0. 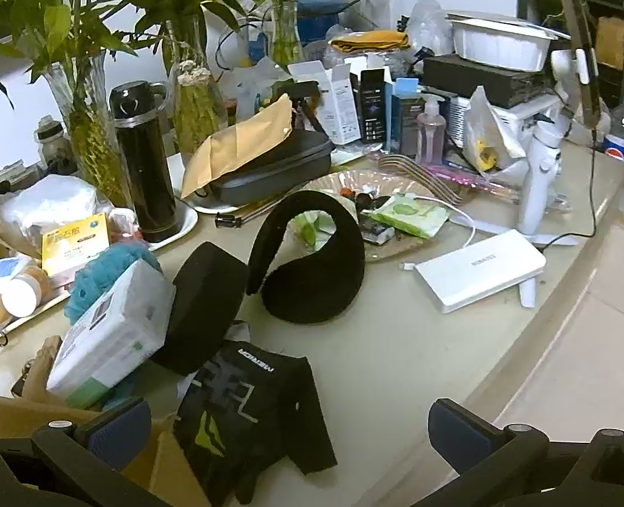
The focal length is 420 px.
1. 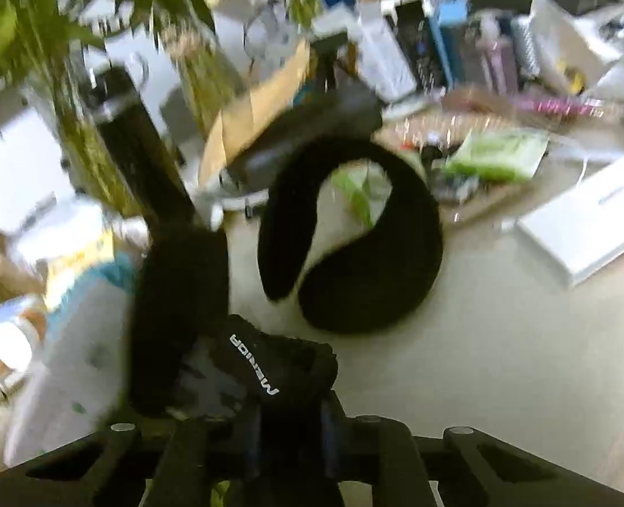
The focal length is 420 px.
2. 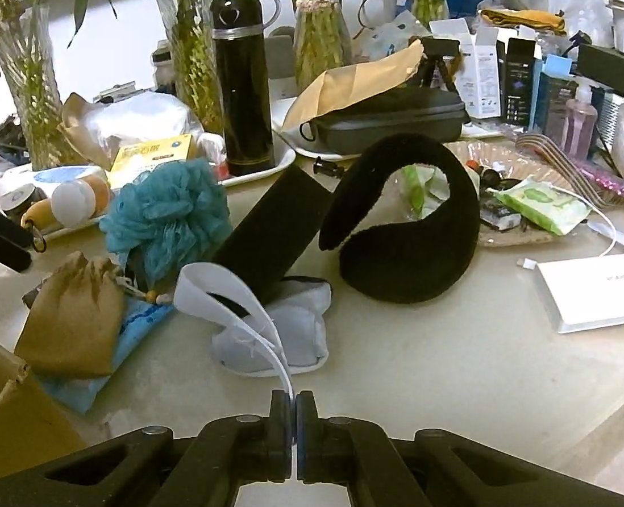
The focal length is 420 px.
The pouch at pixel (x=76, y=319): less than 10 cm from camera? No.
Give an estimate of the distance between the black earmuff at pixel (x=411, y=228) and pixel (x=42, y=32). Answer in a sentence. The actual distance between the black earmuff at pixel (x=411, y=228) and pixel (x=42, y=32) is close to 58.3 cm.
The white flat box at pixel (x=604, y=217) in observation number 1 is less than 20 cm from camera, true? No.
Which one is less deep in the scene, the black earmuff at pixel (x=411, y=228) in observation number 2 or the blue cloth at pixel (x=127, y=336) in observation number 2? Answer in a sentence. Comparing how far the black earmuff at pixel (x=411, y=228) in observation number 2 and the blue cloth at pixel (x=127, y=336) in observation number 2 are from the camera, the nearer is the blue cloth.
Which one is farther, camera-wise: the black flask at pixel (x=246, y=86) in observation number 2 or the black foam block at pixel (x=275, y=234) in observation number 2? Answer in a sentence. Seen from the camera, of the black flask at pixel (x=246, y=86) in observation number 2 and the black foam block at pixel (x=275, y=234) in observation number 2 the further one is the black flask.
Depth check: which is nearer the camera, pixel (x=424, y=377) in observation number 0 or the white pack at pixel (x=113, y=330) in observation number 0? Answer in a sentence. Between the white pack at pixel (x=113, y=330) in observation number 0 and pixel (x=424, y=377) in observation number 0, the nearer to the camera turns out to be the white pack at pixel (x=113, y=330) in observation number 0.
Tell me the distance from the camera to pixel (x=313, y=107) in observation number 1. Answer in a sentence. From where the picture was taken, pixel (x=313, y=107) in observation number 1 is about 51.5 cm away.
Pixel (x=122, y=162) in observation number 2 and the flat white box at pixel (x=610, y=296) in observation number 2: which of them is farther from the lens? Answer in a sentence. For pixel (x=122, y=162) in observation number 2 versus the flat white box at pixel (x=610, y=296) in observation number 2, the deeper object is pixel (x=122, y=162) in observation number 2.
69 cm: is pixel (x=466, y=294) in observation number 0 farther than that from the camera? No.
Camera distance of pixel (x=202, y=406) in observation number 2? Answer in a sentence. Along the camera's viewing axis, pixel (x=202, y=406) in observation number 2 is 28.4 cm out.
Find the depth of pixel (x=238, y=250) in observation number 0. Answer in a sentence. From the lens, pixel (x=238, y=250) in observation number 0 is about 60.1 cm away.
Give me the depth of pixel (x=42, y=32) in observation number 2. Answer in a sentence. In camera coordinates, pixel (x=42, y=32) in observation number 2 has a depth of 47.7 cm.
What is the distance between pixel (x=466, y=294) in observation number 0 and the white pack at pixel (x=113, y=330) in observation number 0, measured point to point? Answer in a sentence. The Euclidean distance from pixel (x=466, y=294) in observation number 0 to the white pack at pixel (x=113, y=330) in observation number 0 measures 37.3 cm.
